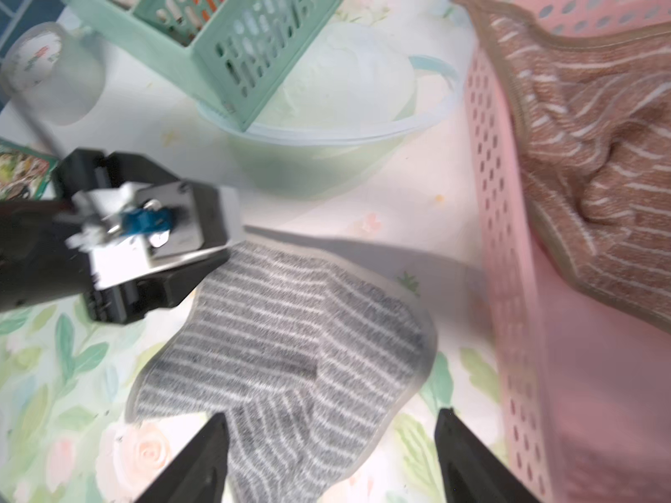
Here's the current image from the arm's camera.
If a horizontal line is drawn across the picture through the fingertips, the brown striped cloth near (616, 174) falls above it.
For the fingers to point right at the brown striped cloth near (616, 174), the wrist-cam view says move up.
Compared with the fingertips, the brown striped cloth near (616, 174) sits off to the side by 19.4 cm right.
